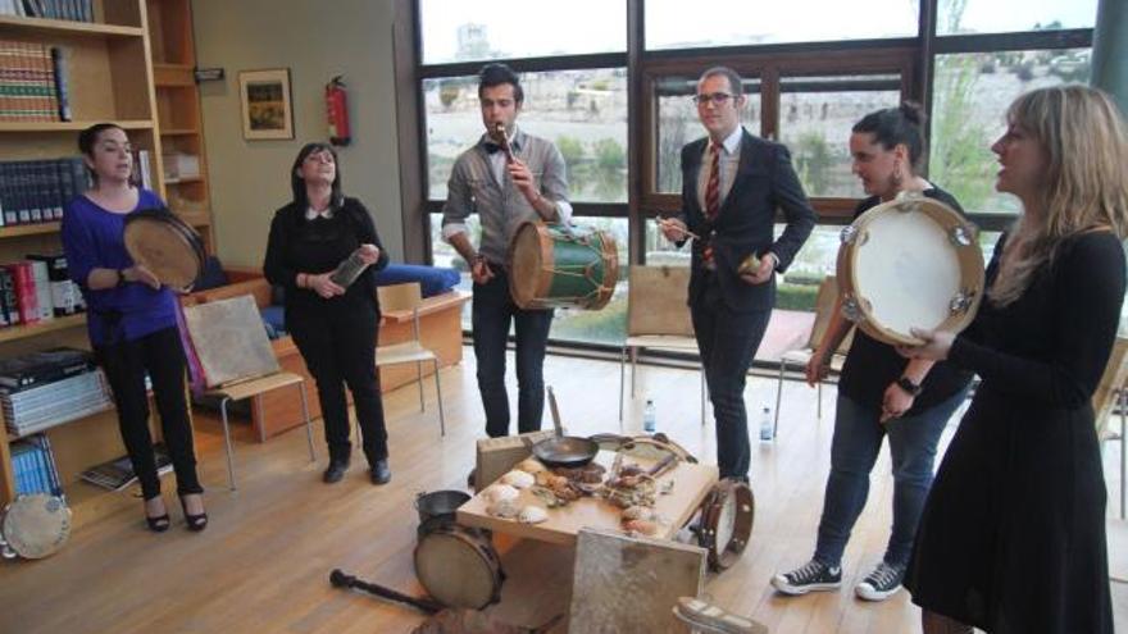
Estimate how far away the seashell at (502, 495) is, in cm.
283.6
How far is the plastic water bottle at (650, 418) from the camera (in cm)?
452.5
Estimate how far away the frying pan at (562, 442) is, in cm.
315.0
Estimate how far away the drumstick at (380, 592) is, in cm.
296.1
